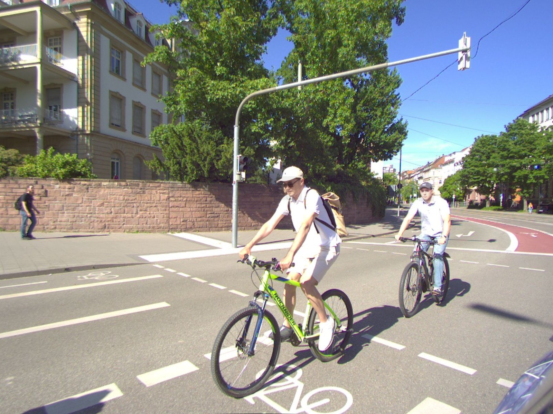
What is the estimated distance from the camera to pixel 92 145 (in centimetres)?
2579

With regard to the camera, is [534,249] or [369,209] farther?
[369,209]

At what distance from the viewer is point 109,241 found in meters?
12.0

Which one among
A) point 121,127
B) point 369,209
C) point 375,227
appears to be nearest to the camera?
point 375,227

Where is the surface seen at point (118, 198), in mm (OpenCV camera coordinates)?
(-6986, -380, 14831)

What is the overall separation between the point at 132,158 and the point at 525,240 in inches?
1149

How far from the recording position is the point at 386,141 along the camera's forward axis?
32.5 meters

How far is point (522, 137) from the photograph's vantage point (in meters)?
57.8

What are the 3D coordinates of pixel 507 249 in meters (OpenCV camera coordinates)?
(7.92, 1.41, 12.19)

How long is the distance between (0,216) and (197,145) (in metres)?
8.59

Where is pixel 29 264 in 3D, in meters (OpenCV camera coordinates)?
(-5.73, 1.28, 7.70)

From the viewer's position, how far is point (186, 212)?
1597 cm

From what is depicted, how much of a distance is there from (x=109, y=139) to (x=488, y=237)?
1061 inches

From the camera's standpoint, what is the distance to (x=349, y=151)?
36069 mm

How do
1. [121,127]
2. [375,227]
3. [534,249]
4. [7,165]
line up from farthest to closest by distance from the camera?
[121,127]
[375,227]
[7,165]
[534,249]

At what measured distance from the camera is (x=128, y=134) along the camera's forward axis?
30.2m

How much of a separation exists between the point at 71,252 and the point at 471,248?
1287 centimetres

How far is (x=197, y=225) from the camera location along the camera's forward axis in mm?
16198

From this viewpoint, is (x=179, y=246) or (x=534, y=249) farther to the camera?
(x=534, y=249)

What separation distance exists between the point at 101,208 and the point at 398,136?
26736 mm

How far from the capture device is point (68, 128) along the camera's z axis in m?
25.9

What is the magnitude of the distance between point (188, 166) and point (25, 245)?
22.0 feet

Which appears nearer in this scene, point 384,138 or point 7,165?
point 7,165
